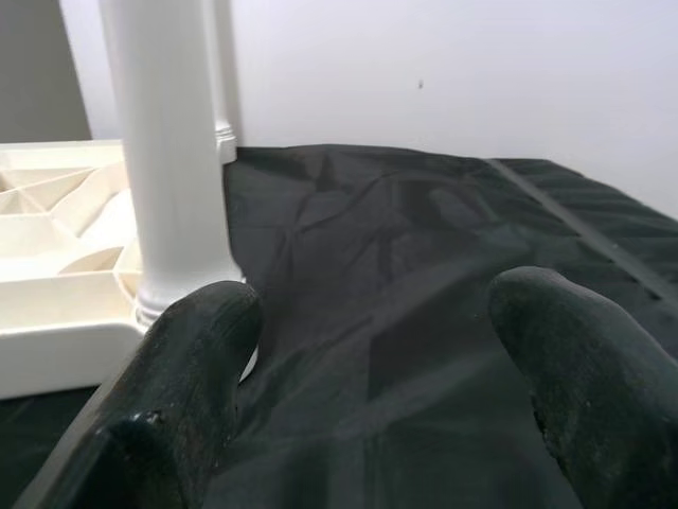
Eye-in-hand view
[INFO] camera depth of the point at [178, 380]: 6.3 centimetres
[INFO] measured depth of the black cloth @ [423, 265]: 29.6 centimetres
